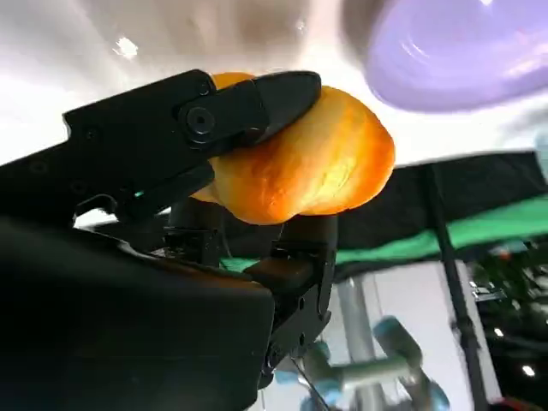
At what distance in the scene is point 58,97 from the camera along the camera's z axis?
20.6 centimetres

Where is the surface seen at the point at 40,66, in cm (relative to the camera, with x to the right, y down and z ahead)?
(-12.5, -7.6, 17.8)

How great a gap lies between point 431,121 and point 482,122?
0.222ft

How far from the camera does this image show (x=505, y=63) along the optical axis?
0.228 metres

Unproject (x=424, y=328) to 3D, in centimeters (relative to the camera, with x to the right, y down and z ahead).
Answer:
(87.1, 69.6, 193.4)

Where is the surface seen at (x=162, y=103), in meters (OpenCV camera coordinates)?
(-0.025, -0.024, 0.075)

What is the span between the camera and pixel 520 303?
3.413 meters

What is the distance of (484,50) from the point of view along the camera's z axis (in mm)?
218

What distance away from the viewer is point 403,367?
1160mm

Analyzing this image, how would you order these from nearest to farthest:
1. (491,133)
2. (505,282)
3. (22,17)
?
(22,17)
(491,133)
(505,282)

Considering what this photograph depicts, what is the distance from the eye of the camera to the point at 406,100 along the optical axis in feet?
0.753

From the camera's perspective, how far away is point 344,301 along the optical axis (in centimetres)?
160.8

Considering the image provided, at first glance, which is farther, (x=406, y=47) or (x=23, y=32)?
(x=406, y=47)

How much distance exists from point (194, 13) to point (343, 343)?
1661 millimetres

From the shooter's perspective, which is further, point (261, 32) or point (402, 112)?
point (402, 112)

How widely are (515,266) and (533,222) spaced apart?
3.399 meters

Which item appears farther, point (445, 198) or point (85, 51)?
point (445, 198)

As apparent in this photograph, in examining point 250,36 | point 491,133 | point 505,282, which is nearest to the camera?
point 250,36

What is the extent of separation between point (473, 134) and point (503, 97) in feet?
0.494

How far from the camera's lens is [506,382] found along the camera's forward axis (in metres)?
3.648

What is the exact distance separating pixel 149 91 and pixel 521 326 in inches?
185.67

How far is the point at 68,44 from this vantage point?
165 millimetres

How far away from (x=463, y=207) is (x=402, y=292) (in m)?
1.460
